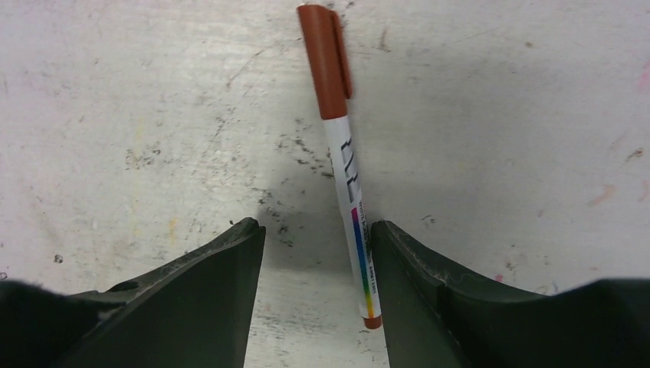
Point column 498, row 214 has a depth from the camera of 14.5 centimeters.
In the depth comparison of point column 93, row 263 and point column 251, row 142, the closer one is point column 251, row 142.
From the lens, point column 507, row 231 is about 14.7 centimeters away.
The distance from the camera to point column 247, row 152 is 14.6 centimeters.
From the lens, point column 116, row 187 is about 15.6 centimeters away.
